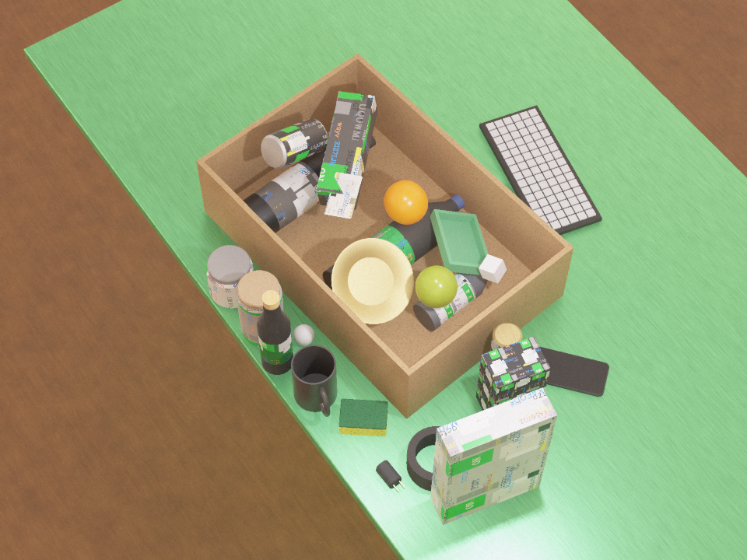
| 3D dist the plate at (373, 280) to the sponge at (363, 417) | 0.26m. |
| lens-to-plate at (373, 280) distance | 2.75m. |
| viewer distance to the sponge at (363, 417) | 2.66m. |
